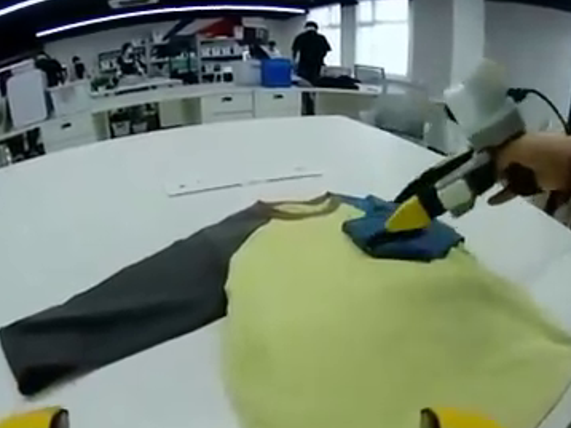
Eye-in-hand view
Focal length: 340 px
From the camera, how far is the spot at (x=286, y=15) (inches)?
251.1 in

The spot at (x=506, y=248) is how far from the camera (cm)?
44.5 cm

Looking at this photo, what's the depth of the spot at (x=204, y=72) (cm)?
527.5 cm

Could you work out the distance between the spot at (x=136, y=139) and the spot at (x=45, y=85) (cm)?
156.7 cm

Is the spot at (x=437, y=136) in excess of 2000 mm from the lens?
Yes

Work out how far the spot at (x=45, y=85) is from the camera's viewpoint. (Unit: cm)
176.1 cm

